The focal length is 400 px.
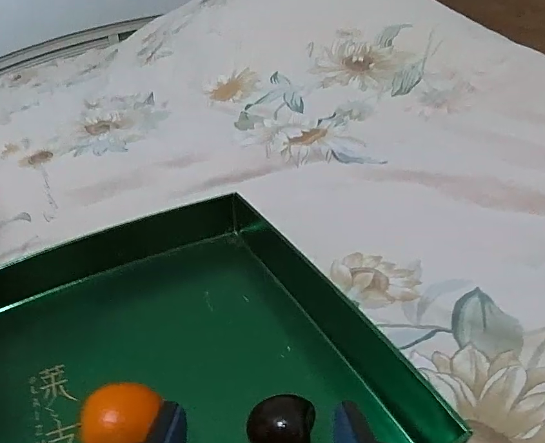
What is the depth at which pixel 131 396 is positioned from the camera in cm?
13.1

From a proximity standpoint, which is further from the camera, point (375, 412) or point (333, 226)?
point (333, 226)

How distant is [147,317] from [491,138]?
0.371 metres

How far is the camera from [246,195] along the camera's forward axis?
326 millimetres

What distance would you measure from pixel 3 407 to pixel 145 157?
11.44 inches

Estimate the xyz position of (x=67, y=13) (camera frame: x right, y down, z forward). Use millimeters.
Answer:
(-934, -1052, 1531)

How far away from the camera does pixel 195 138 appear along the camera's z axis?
43.2cm

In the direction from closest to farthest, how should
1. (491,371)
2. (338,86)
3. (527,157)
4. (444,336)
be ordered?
(491,371) → (444,336) → (527,157) → (338,86)

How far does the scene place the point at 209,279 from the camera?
0.804 ft

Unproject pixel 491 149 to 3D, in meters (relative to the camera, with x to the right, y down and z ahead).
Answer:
(0.220, -0.084, 0.357)

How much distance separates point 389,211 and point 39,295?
259mm

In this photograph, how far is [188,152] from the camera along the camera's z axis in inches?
15.73

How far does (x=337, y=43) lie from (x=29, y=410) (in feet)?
1.961

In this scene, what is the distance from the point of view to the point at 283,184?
33.5cm

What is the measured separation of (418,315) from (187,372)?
12.7 cm

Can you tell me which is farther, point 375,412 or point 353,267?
point 353,267

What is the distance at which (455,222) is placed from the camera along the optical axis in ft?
0.908

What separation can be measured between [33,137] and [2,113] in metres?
0.331

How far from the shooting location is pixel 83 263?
0.245 meters

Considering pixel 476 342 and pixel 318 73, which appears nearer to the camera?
pixel 476 342

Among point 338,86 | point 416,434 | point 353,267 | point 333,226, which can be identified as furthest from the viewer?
point 338,86

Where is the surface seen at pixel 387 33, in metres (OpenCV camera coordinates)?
(0.177, -0.303, 0.559)

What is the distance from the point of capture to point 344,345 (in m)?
0.187
